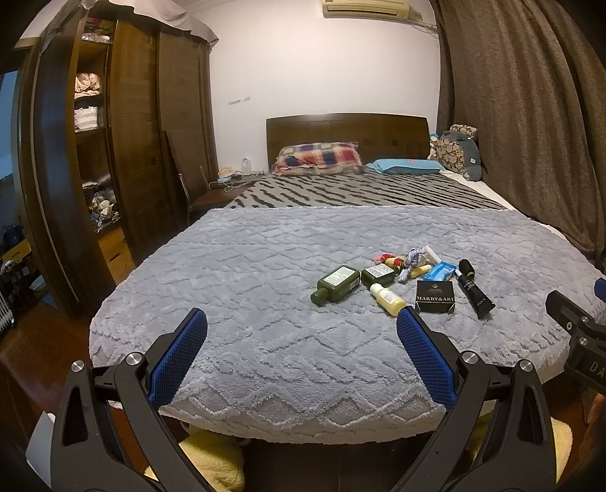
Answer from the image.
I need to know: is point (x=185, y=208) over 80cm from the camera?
Yes.
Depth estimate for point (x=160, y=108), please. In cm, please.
Roughly 118.6cm.
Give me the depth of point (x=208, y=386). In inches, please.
About 10.2in from the camera.
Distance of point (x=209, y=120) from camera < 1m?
No.
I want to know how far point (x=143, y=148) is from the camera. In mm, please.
Point (x=143, y=148) sits about 1135mm away.
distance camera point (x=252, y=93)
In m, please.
1.779m or so.
